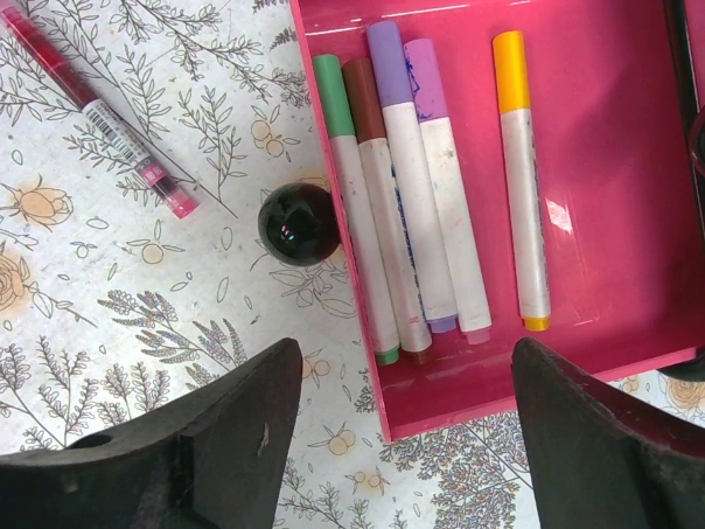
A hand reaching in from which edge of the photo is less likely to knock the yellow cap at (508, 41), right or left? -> Left.
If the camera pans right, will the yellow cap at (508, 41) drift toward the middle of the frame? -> Yes.
